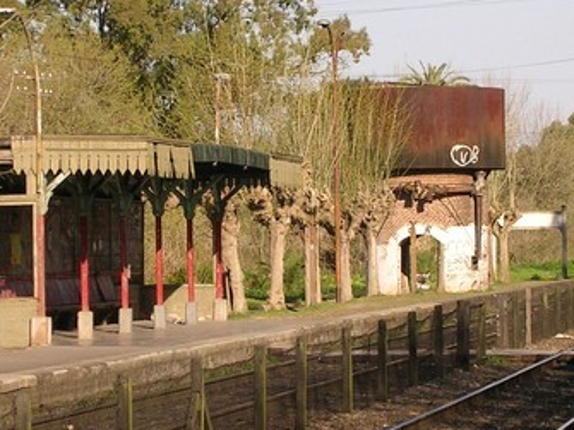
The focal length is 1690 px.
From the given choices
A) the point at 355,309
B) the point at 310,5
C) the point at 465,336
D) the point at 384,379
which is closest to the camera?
the point at 384,379

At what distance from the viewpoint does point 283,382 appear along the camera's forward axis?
19165 mm

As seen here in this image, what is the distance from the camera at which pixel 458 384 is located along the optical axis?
25383 mm

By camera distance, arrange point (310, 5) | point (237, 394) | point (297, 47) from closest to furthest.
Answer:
point (237, 394)
point (297, 47)
point (310, 5)

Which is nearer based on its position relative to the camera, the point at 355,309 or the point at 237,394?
the point at 237,394

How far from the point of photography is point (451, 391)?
24.3 metres

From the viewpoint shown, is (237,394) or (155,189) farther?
(155,189)

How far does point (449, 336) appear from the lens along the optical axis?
27.8m

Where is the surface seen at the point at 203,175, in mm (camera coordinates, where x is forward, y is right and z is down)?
(37495, -1867, -876)

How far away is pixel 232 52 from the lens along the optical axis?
168 ft

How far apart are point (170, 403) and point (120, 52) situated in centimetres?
5232

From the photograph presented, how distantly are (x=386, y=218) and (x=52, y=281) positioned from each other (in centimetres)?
2203

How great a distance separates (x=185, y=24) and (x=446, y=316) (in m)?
42.6

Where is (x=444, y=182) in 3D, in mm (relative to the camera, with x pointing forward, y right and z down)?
(65788, 6131, -1269)

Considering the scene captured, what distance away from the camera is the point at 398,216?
64.2 m

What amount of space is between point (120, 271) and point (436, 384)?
43.2 feet

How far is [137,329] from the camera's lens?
36.3 m

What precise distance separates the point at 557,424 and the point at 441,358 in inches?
241

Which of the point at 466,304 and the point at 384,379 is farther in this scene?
the point at 466,304

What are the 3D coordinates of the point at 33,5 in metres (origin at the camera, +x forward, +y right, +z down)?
(68.02, -10.27, -8.46)

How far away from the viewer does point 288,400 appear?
1903 cm

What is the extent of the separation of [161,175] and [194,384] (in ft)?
57.2

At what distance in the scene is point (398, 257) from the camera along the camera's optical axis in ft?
208
